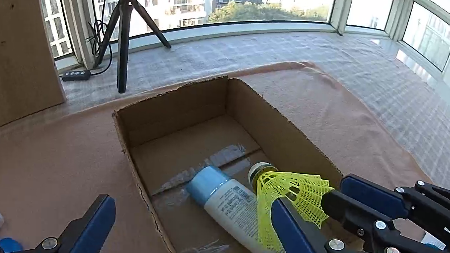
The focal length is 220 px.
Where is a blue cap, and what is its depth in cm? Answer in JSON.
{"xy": [211, 178], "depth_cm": 22.1}
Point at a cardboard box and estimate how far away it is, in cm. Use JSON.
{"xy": [217, 122], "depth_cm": 31.6}
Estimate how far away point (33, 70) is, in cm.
30.8
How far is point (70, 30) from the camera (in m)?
0.38
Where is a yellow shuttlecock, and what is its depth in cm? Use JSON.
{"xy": [304, 189], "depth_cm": 15.0}
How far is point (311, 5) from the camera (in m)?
0.63
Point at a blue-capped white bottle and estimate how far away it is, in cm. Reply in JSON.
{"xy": [227, 201], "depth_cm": 20.1}
